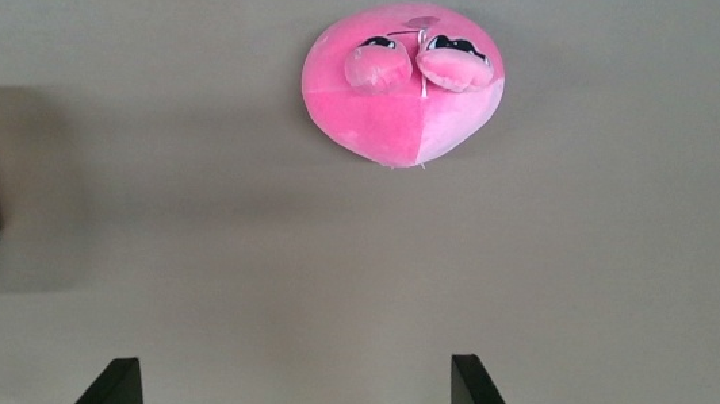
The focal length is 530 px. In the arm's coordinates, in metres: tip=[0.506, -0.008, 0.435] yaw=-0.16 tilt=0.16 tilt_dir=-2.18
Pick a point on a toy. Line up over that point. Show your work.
Toy: at (402, 80)
Going straight down, the gripper lands at: (341, 144)
Gap right in the image ≈ 0.049 m
Gap up in the image ≈ 0.067 m
Image right, in the arm's axes = (cos(yaw), sin(yaw)) = (cos(-0.16), sin(-0.16)) = (0.987, -0.159)
Image up, in the arm's axes = (-sin(yaw), cos(yaw)) = (0.159, 0.987)
Move = gap right * image right + gap up * image up = 0.049 * (0.987, -0.159) + 0.067 * (0.159, 0.987) = (0.059, 0.058) m
New position = tip + move = (0.506, -0.008) + (0.059, 0.058) = (0.565, 0.050) m
Distance to move = sqrt(0.059^2 + 0.058^2) = 0.083 m
Already lined up (within 0.02 m)? 0.083 >= 0.02, so no
